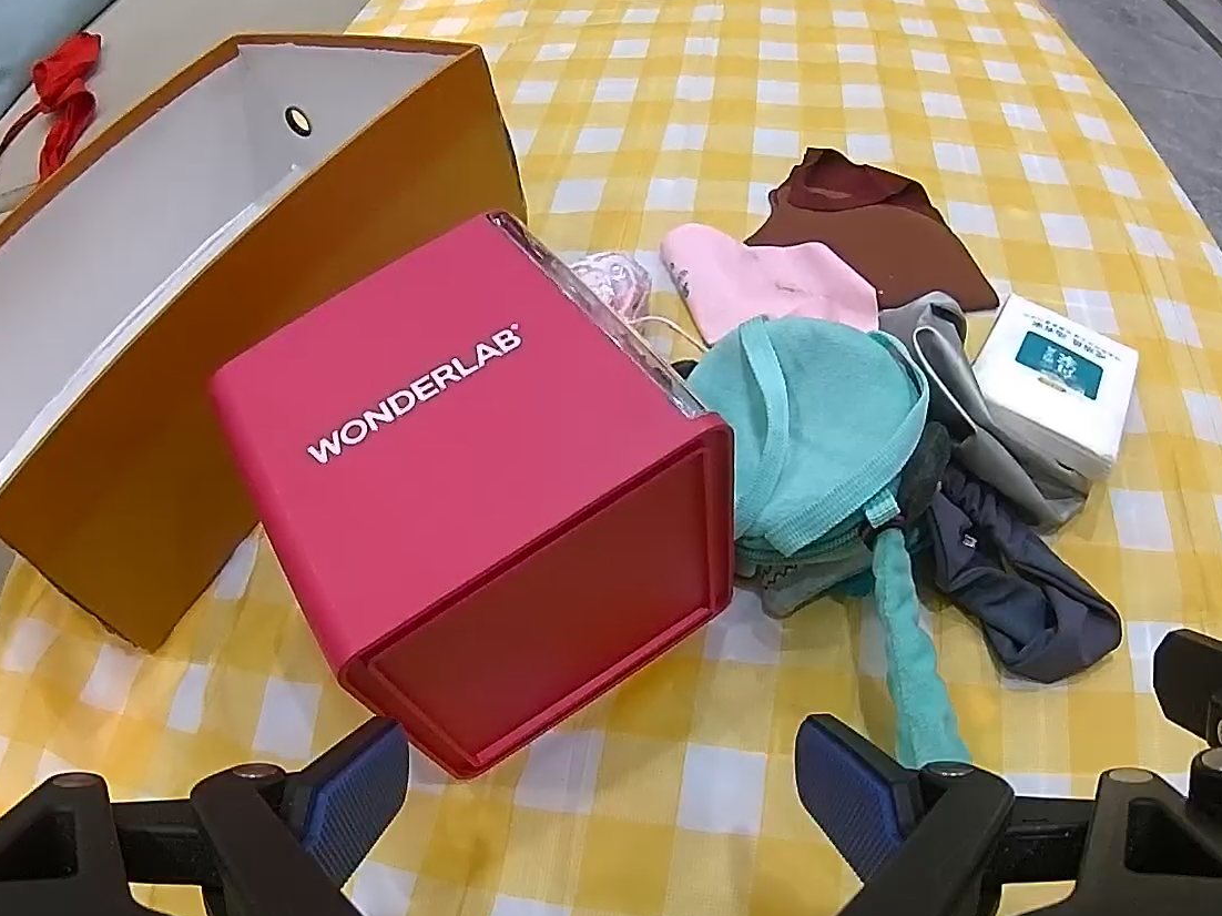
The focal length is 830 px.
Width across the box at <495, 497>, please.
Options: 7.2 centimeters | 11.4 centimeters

11.4 centimeters

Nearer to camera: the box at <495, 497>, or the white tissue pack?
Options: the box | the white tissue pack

the box

